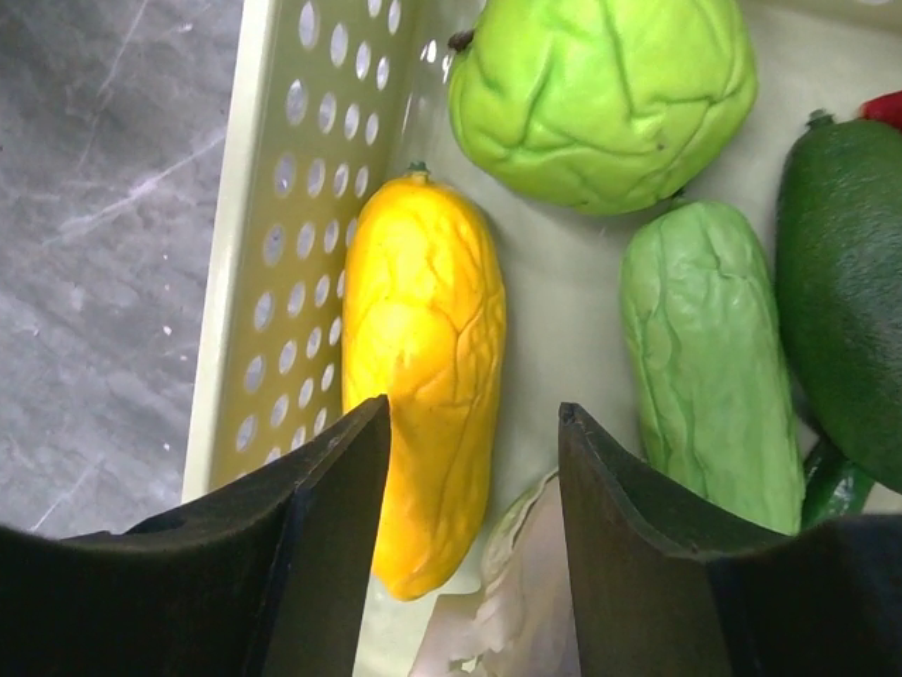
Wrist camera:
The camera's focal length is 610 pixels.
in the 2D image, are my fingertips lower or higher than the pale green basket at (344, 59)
The fingertips are lower in the 2D image.

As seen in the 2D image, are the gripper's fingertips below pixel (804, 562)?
No.

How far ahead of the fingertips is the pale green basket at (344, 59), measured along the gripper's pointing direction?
Close to 6.0 cm.

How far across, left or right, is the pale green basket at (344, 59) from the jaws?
My estimate is 3.0 cm left.

